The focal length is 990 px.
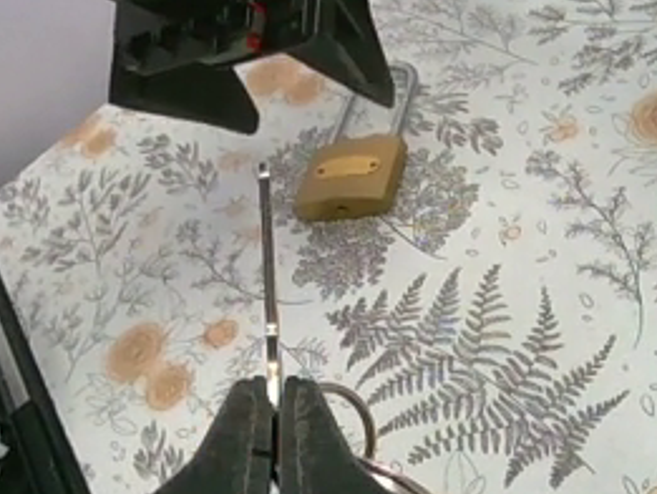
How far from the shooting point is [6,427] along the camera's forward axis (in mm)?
546

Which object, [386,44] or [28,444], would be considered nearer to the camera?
[28,444]

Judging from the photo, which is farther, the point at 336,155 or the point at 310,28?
the point at 336,155

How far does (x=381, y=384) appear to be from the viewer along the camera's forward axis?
0.451m

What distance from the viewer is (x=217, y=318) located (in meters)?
0.533

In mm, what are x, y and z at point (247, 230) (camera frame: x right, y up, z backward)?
(-47, 9, -568)

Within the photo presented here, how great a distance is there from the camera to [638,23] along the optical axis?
20.81 inches

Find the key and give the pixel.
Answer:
(268, 278)

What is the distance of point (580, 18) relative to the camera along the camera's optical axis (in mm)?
553

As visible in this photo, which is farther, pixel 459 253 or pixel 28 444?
pixel 28 444

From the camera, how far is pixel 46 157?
735 millimetres

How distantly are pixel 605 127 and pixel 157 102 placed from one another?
0.716ft

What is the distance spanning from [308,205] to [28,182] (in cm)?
28.1

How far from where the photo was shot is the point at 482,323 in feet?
1.470

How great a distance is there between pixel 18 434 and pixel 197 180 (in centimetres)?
19.0

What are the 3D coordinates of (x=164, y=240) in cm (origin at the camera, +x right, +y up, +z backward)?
(-10.0, 0.4, -59.9)

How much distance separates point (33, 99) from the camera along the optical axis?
77.1cm

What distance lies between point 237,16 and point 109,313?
0.242 meters
